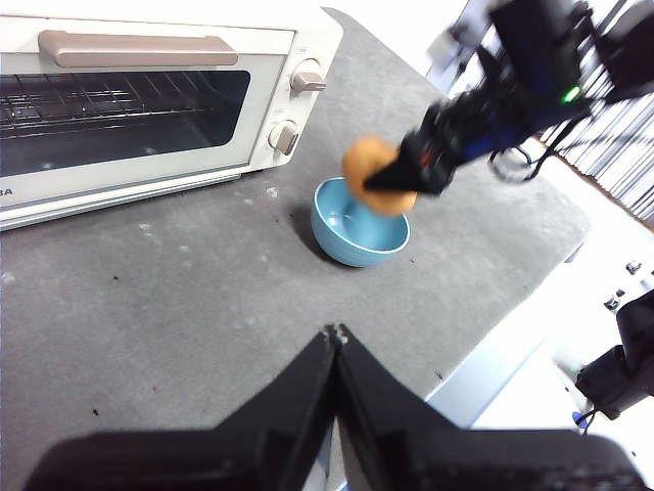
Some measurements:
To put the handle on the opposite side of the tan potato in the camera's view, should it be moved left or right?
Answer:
Right
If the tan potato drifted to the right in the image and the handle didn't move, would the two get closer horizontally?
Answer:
No
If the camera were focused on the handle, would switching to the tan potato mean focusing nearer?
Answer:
No
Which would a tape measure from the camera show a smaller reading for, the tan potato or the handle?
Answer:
The handle
